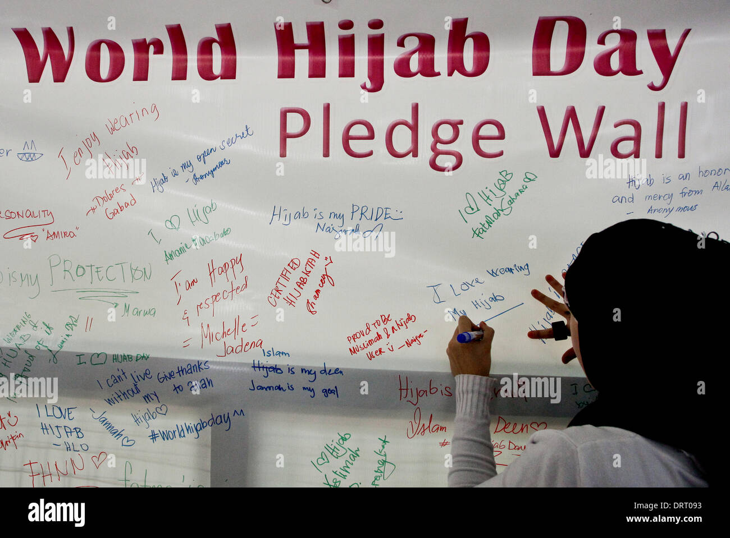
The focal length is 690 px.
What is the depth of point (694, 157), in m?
1.319
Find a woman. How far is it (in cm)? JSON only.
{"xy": [622, 359], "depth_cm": 111.5}
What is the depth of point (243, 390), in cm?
136.1
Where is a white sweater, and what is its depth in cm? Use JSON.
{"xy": [560, 452], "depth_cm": 105.1}
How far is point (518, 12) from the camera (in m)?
1.333
